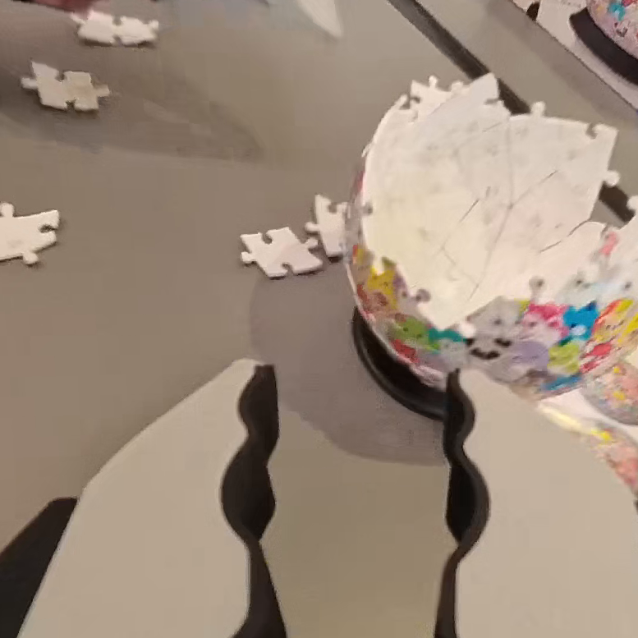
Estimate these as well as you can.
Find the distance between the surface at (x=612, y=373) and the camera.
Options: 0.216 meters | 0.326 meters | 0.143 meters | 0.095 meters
0.326 meters

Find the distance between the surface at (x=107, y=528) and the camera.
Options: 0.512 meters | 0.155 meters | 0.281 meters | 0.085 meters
0.085 meters

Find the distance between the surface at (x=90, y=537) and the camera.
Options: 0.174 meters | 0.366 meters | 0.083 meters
0.083 meters

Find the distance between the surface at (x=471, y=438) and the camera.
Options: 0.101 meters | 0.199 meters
0.101 meters

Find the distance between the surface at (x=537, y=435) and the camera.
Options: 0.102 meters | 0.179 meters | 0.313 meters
0.102 meters

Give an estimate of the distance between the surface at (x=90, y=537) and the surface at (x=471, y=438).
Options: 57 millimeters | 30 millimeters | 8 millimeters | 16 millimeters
57 millimeters

